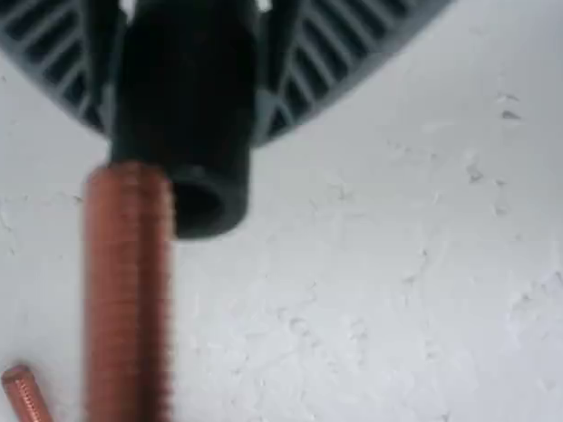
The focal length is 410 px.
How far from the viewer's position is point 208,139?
73 millimetres

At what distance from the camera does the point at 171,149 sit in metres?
0.07

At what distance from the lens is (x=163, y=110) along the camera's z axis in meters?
0.07

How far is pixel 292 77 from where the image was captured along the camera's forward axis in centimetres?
7.4

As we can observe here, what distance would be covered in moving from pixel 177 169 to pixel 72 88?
2.7cm

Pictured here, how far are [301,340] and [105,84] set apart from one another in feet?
0.54

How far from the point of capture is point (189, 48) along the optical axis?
7.5 cm

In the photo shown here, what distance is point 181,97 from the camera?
73mm

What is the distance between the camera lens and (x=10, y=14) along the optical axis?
0.208ft

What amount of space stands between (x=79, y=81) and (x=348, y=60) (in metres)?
0.05

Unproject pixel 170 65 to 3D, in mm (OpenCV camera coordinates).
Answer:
(-20, -26, 74)

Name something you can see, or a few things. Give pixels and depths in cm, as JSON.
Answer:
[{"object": "held sleeve", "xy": [185, 130], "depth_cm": 7.2}]

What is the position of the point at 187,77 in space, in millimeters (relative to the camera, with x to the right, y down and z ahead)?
(-17, -24, 74)

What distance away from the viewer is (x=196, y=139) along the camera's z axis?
0.07 meters
